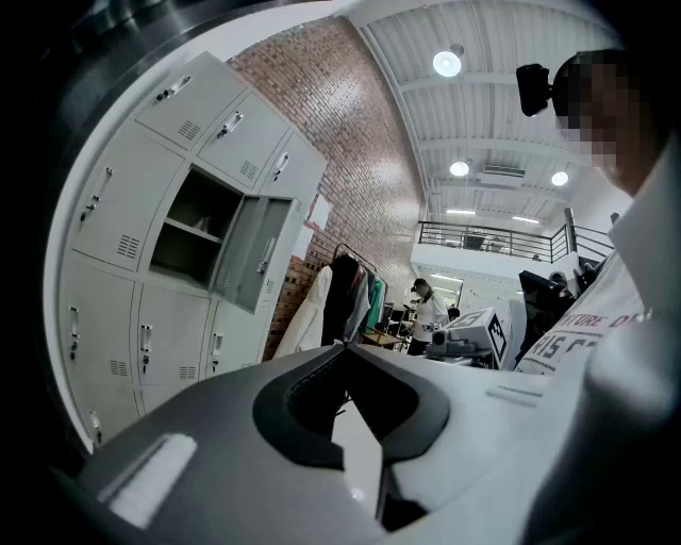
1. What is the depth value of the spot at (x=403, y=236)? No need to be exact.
407 cm
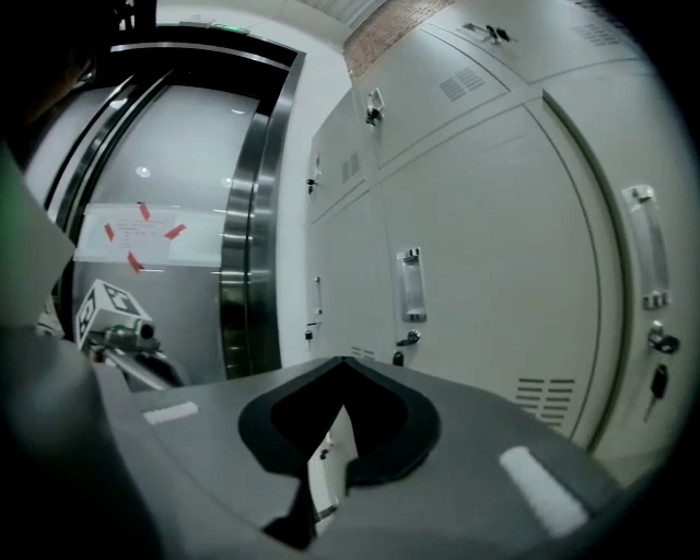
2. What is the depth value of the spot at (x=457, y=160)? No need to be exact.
17 cm
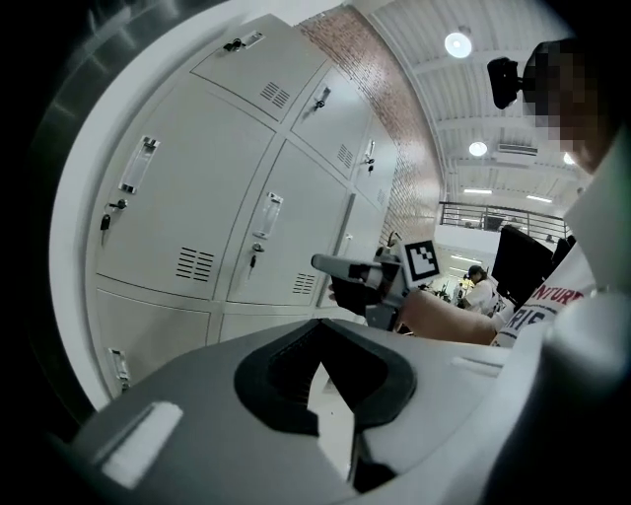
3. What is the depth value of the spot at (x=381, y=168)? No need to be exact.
62 cm
